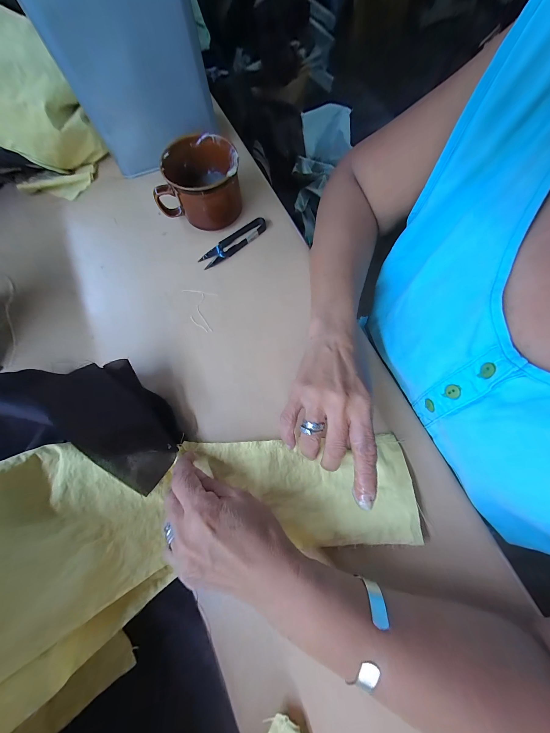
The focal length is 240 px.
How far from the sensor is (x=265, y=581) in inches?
6.13

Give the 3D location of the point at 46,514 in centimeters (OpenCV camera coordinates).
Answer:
(-17.1, 11.1, 17.9)

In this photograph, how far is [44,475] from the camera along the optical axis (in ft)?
0.620

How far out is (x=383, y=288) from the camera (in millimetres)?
285

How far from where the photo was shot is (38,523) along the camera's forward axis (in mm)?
174

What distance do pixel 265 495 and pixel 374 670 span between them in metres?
0.120

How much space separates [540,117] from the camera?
0.464 feet

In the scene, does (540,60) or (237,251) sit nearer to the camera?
(540,60)

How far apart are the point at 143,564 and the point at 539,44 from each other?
42.1 centimetres

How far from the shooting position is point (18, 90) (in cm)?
28.4

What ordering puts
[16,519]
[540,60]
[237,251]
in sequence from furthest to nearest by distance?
[237,251], [16,519], [540,60]

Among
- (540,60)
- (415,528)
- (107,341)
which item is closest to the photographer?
(540,60)

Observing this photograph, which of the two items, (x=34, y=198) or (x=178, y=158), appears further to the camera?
(x=34, y=198)

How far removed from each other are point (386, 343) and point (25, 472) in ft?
1.106

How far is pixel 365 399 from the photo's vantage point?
0.188 metres

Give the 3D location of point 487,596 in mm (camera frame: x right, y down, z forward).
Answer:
(167, 182, 188)

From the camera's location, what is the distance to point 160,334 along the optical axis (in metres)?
0.275

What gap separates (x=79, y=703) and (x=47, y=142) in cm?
56.0

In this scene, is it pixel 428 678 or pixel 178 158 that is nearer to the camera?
pixel 428 678

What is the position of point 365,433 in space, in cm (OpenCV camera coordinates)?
(6.8, 5.0, 18.1)

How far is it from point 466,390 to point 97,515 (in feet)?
1.017

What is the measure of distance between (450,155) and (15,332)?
46.4cm

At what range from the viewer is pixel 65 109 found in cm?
30.9
